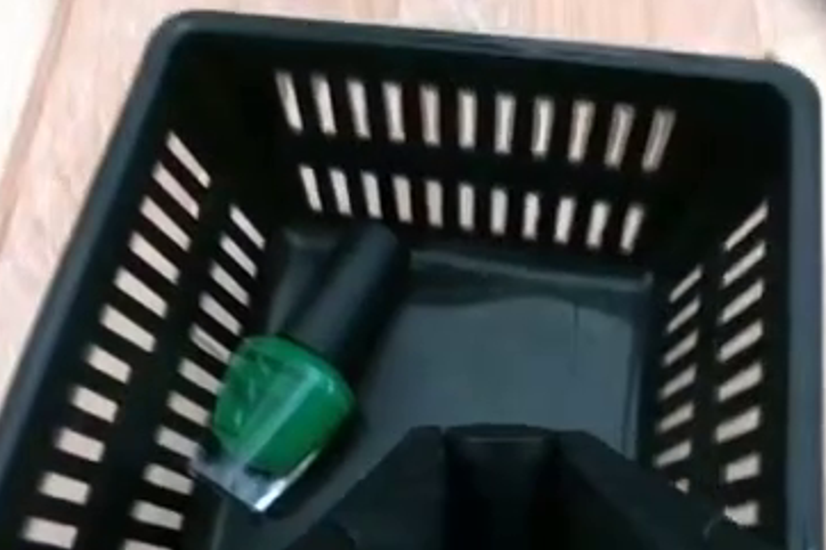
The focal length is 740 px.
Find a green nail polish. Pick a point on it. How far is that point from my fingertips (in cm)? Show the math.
Where the fingertips would meet: at (488, 455), depth ≈ 10.9 cm
Green nail polish: at (286, 391), depth ≈ 13.9 cm
Forward = object depth - fingertip depth = 13.9 - 10.9 = 3.0 cm
Right of the fingertips ≈ -3.5 cm
Down from the fingertips ≈ -0.7 cm
Straight-line distance = sqrt(forward^2 + right^2 + down^2) = sqrt(3.0^2 + (-3.5)^2 + (-0.7)^2) = 4.7 cm
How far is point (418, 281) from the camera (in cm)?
16.6
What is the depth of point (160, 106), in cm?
12.7
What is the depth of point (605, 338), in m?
0.158
